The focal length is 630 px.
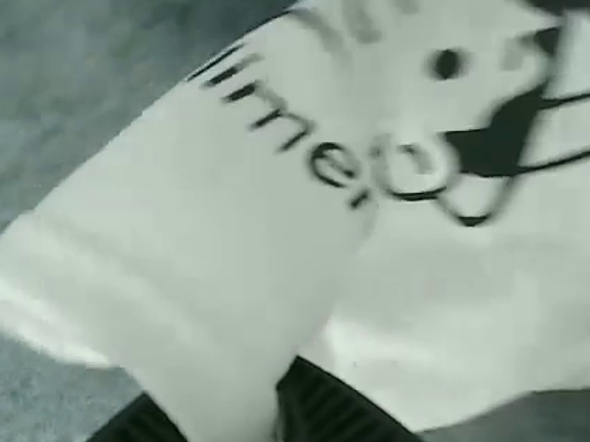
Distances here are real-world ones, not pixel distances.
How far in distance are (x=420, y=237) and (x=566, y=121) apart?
0.051 metres

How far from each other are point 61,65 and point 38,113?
0.017 meters

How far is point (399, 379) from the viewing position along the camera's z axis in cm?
19.3

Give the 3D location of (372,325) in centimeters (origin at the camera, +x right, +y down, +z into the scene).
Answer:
(2.3, 3.1, 18.7)

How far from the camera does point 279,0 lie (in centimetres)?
19.1

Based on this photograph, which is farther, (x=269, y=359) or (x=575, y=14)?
(x=575, y=14)

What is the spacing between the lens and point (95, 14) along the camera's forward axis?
0.194 m

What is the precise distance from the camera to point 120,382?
0.741ft

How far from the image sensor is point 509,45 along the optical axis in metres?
0.178

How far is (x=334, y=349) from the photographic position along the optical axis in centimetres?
18.6

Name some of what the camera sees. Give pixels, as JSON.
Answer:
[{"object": "cloth", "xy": [262, 241]}]

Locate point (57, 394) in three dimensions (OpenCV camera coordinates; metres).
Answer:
(-0.087, 0.063, 0.228)

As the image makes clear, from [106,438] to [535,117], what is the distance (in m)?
0.143

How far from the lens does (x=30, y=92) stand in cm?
20.0

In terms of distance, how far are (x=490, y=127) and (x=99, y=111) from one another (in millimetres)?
118

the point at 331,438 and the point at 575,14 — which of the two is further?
the point at 575,14

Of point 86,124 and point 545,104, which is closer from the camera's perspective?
point 545,104

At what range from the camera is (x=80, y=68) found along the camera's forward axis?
0.198 meters
